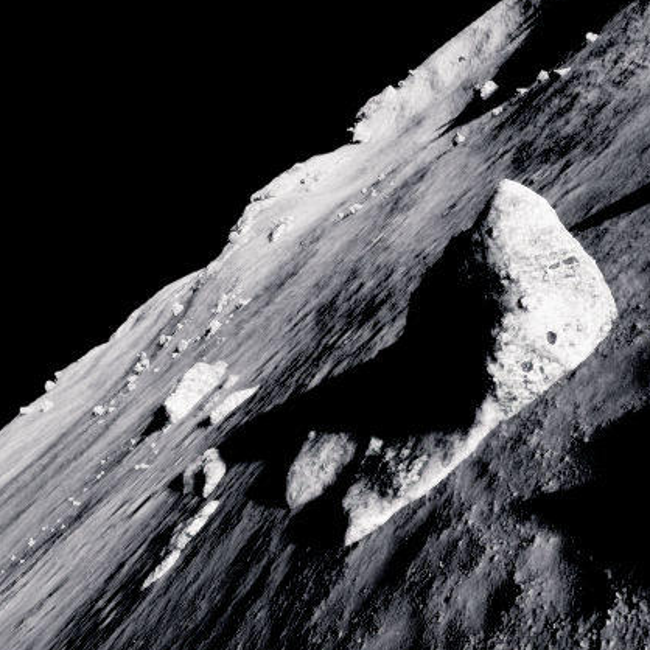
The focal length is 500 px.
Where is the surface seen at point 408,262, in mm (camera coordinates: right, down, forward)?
(4754, -3576, 28272)

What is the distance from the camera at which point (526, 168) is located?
27777 millimetres

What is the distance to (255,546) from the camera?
1122 cm

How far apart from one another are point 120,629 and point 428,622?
10736 mm

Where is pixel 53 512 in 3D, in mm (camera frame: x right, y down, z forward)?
(-19881, 13759, 36821)

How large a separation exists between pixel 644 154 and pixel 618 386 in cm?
1119

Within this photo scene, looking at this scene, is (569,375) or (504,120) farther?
(504,120)

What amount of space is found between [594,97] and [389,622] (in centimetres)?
3638

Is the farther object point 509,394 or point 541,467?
point 509,394

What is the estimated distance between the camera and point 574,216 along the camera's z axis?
14153mm

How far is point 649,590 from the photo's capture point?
4205 mm

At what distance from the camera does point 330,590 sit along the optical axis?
768 centimetres

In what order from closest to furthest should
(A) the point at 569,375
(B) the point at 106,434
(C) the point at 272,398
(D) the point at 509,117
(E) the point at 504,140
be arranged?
(A) the point at 569,375, (C) the point at 272,398, (E) the point at 504,140, (D) the point at 509,117, (B) the point at 106,434

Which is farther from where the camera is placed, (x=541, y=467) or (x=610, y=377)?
(x=610, y=377)

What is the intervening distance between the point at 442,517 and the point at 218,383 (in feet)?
106

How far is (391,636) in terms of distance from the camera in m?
5.94

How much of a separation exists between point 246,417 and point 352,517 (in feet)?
51.6

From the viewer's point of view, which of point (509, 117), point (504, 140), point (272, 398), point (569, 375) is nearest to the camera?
point (569, 375)

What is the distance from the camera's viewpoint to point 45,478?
5777 cm

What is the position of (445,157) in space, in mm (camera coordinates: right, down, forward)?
(14647, -20247, 60123)

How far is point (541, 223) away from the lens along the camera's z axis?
8.49 metres

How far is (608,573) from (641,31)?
150 feet

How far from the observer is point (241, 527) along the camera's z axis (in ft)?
41.8
